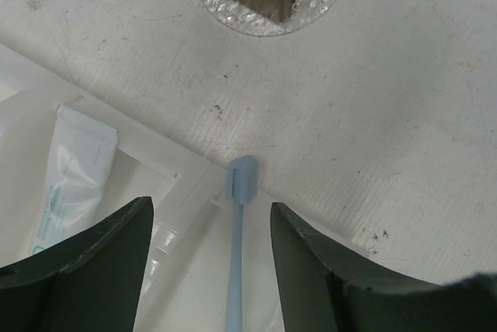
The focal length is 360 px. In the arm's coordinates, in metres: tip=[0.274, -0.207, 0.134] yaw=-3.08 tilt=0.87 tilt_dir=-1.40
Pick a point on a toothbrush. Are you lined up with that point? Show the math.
Toothbrush: at (243, 168)
Going straight down, the gripper lands at: (230, 193)
Gap right in the image ≈ 0.008 m
Gap up in the image ≈ 0.016 m
Image right, in the arm's axes = (cos(yaw), sin(yaw)) = (cos(-3.08), sin(-3.08)) = (-0.998, -0.062)
Image up, in the arm's axes = (-sin(yaw), cos(yaw)) = (0.062, -0.998)
Move = gap right × image right + gap up × image up = 0.008 × (-0.998, -0.062) + 0.016 × (0.062, -0.998) = (-0.007, -0.016) m
Target = tip + move = (0.274, -0.207) + (-0.007, -0.016) = (0.267, -0.223) m
Length of the move = √((-0.007)² + (-0.016)²) = 0.017 m
Lined up (within 0.02 m)? 0.017 < 0.02, so yes
